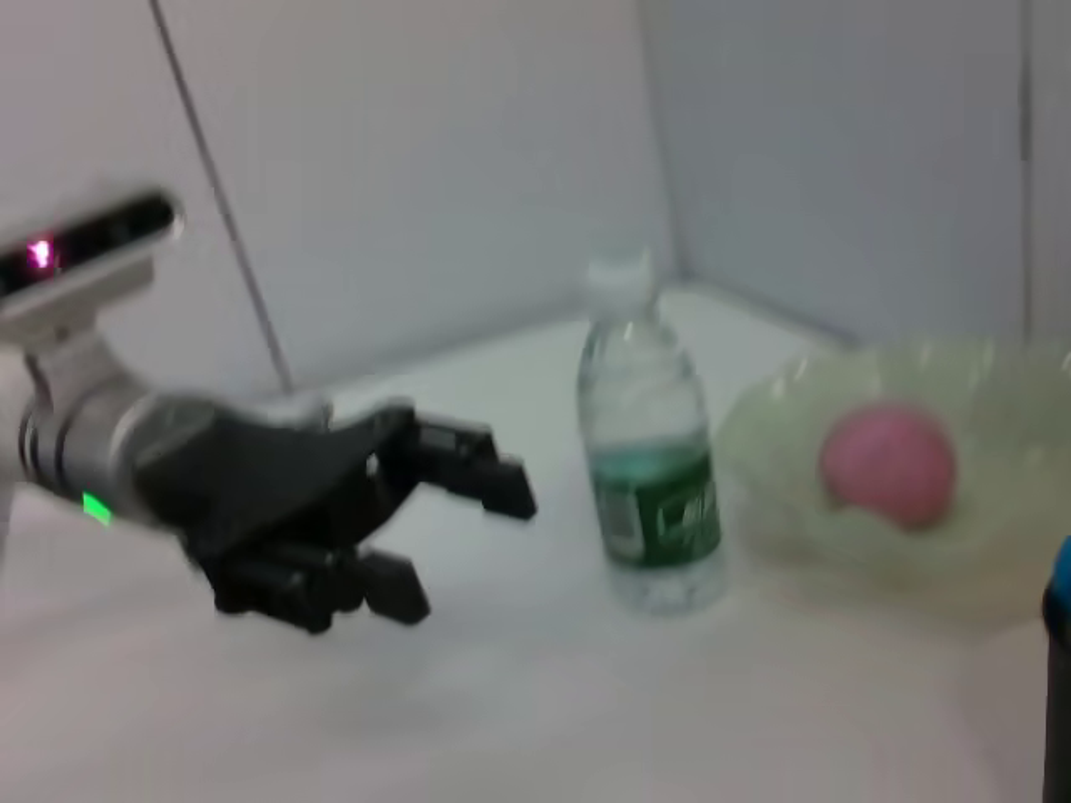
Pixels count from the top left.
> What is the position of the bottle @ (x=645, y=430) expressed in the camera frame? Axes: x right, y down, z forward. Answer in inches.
(1.8, 0.5, 18.1)
